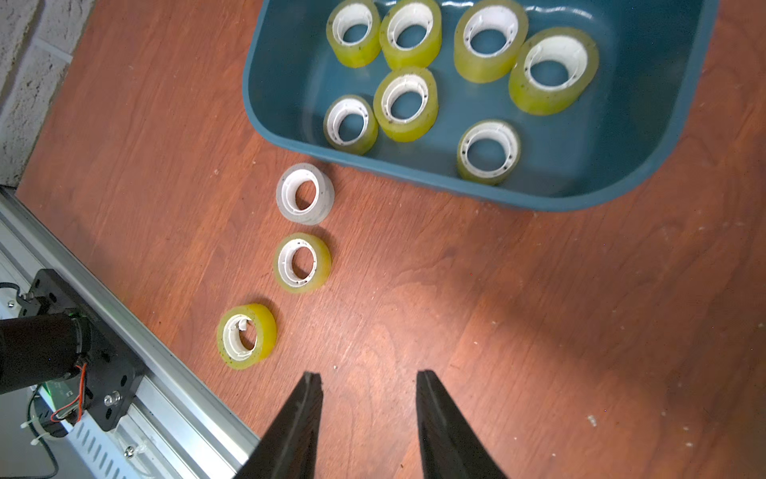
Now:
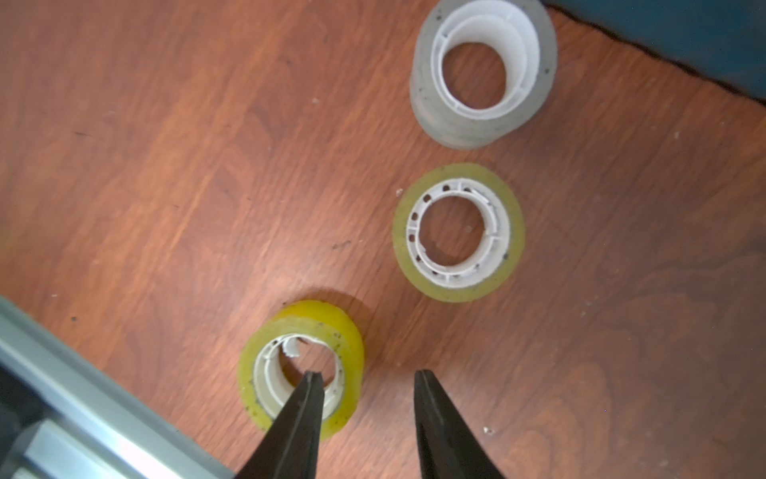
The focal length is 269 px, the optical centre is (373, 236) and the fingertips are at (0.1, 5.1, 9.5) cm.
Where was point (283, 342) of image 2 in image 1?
[238, 322]
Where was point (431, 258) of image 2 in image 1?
[296, 275]
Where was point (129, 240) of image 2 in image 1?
[183, 283]
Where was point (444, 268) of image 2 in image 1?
[301, 279]
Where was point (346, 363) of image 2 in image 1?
[263, 330]
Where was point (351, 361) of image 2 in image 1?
[266, 330]
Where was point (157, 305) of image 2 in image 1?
[192, 313]
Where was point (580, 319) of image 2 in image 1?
[371, 301]
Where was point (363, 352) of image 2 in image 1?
[275, 327]
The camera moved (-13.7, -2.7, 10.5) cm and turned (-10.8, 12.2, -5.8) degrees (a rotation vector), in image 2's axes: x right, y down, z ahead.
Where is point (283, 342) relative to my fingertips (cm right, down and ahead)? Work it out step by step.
Match in image 1: (238, 322)
Lens distortion: small
Corrected for the turn = (238, 322) rotated by (10.8, -12.2, 5.8) degrees = (157, 259)
Shift in x = 157 - 283 = -126 px
Pixels from centre = 157 - 373 = -216 px
Depth = (focal length · move right - pixels from centre · move ahead) / shift = (269 · (-13.7) - (-216) · 10.5) / (-126) = (-3685.3 - (-2268)) / (-126) = -1417.3 / (-126) = 11.2 cm
Right of the camera ≈ -3.8 cm
Down from the camera ≈ 4.1 cm
From the fingertips = (right, down, depth) - fingertips = (-3.8, 4.1, 11.2) - (0.1, 5.1, 9.5) = (-3.9, -1.0, 1.7) cm
Would the fingertips close on that exact spot? no
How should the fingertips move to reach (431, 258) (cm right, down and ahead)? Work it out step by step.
Match in image 1: (296, 275)
Lens distortion: small
Corrected for the turn = (296, 275) rotated by (10.8, -12.2, 5.8) degrees = (228, 213)
Shift in x = 228 - 431 = -203 px
Pixels from centre = 228 - 373 = -145 px
Depth = (focal length · move right - pixels from centre · move ahead) / shift = (269 · (-13.7) - (-145) · 10.5) / (-203) = (-3685.3 - (-1522.5)) / (-203) = -2162.8 / (-203) = 10.7 cm
Right of the camera = (x - centre x) · depth / focal length = (431 - 373) · 10.7 / 269 = 2.3 cm
Down from the camera = (y - centre y) · depth / focal length = (258 - 236) · 10.7 / 269 = 0.9 cm
From the fingertips = (right, down, depth) - fingertips = (2.3, 0.9, 10.7) - (0.1, 5.1, 9.5) = (2.2, -4.2, 1.2) cm
Would the fingertips close on that exact spot? no
